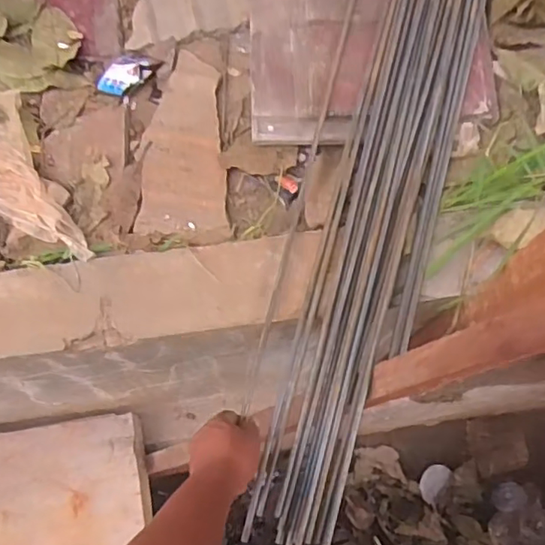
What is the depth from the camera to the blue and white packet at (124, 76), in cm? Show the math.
Opposite edges: (98, 92), (152, 58)
True span across the view: about 8.9 cm
Span in the image = sqrt((152 - 98)^2 + (92 - 58)^2) = 64 px
Focal length: about 570 px
Distance from the camera = focal length * true span / span in the image = 570 * 8.9 / 64 = 79.3 cm
